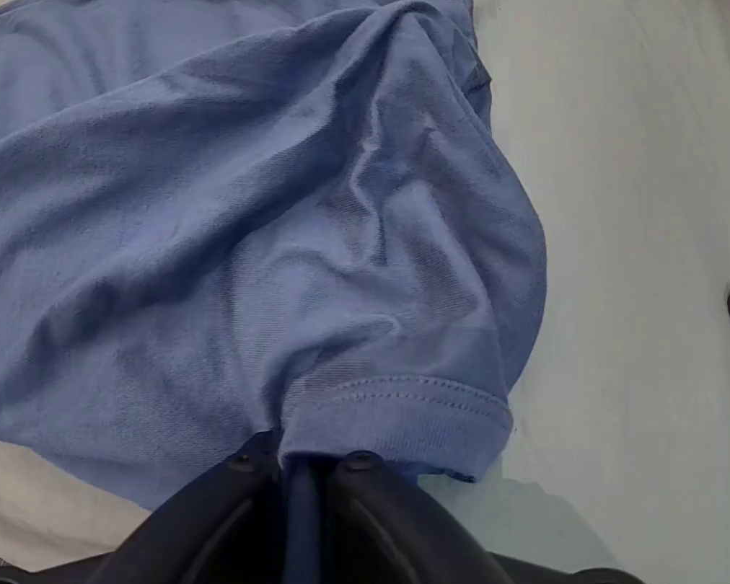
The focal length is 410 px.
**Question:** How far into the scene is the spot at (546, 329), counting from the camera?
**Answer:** about 134 mm

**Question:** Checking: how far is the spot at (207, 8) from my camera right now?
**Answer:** about 197 mm

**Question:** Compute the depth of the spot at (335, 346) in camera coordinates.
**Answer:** about 120 mm

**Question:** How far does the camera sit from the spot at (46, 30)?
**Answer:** about 190 mm

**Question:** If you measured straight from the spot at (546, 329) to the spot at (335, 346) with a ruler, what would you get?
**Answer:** about 73 mm

